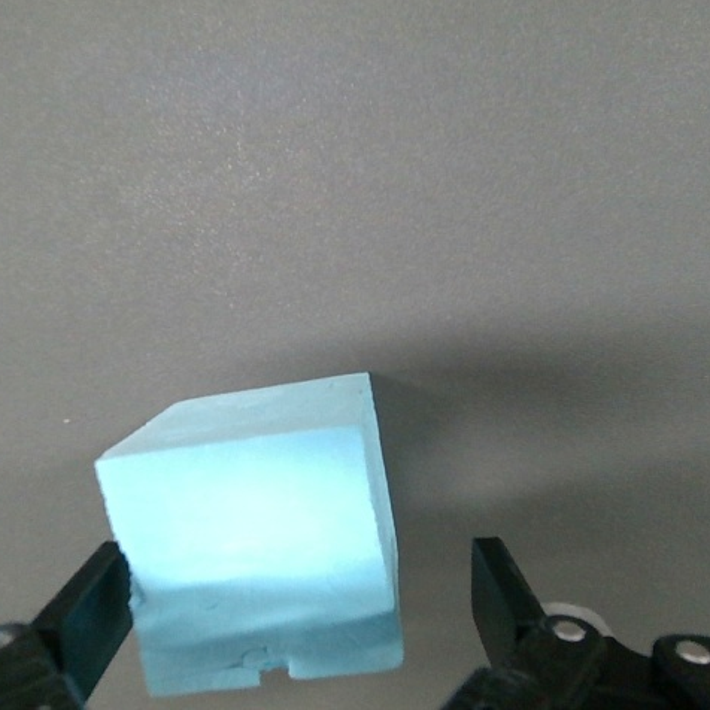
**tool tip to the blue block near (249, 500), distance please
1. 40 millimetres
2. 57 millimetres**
2

